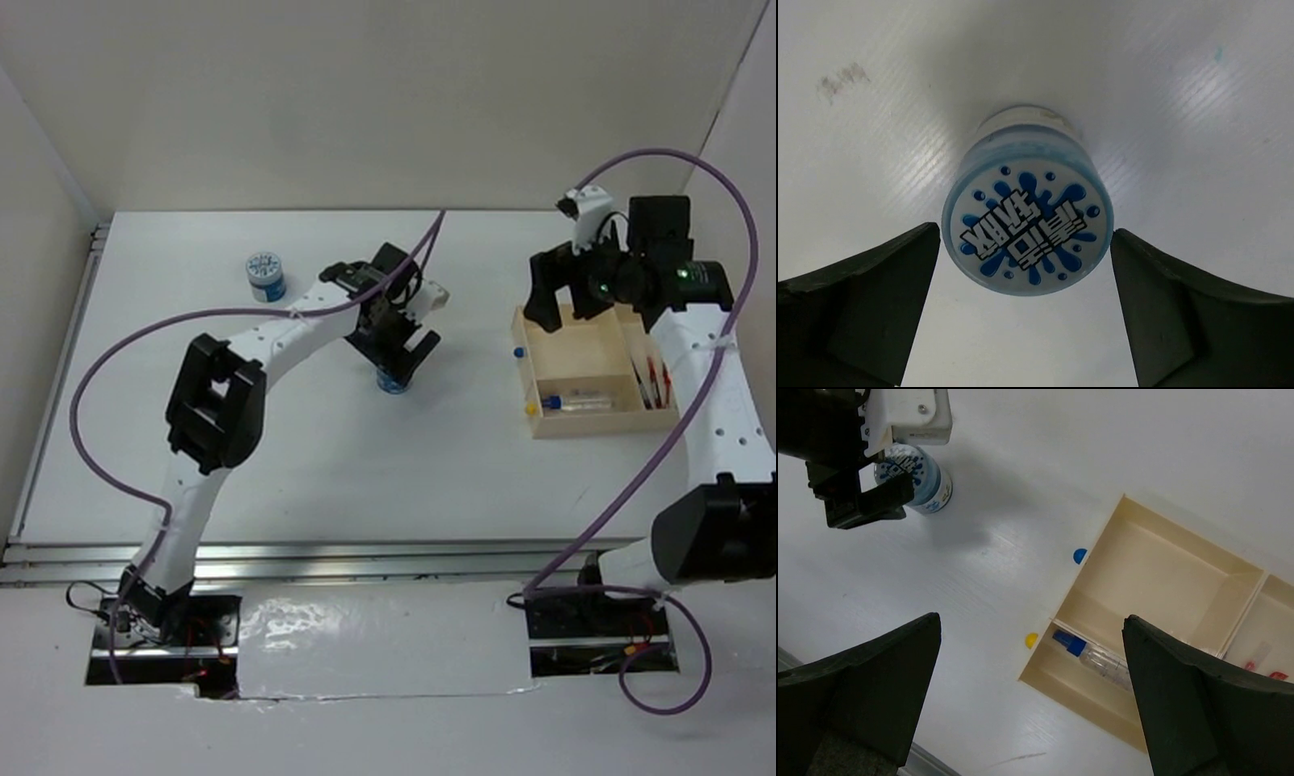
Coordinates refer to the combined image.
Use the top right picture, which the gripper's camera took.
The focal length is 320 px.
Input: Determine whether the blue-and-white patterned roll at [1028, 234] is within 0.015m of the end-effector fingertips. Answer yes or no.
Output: No
